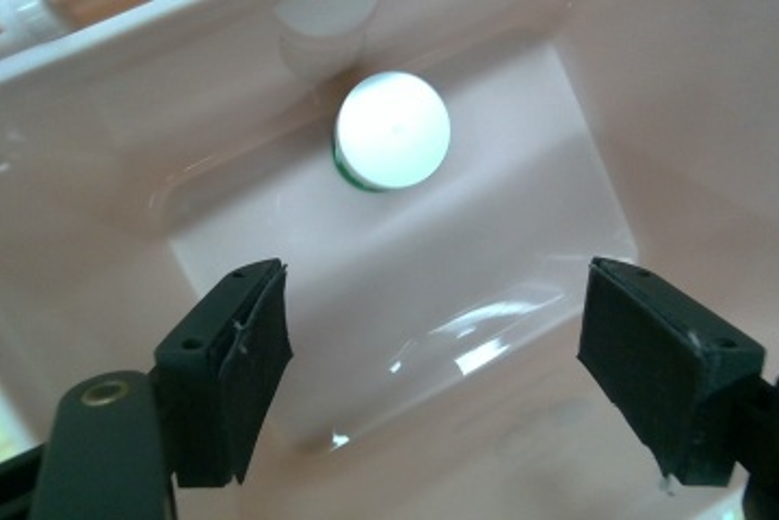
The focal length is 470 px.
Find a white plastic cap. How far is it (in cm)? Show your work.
Position in the image: (392, 131)
Endpoints: (334, 131), (451, 131)
Size in pixels = 451 − 334 = 117 px
True size ≈ 4.1 cm
Distance from the camera = focal length × true size ÷ size in pixels = 470 × 4.1 ÷ 117 = 16.5 cm
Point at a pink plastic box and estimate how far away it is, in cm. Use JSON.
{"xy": [604, 131], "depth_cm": 22.8}
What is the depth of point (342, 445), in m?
0.230
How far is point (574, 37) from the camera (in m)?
0.220
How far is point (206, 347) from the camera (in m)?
0.068
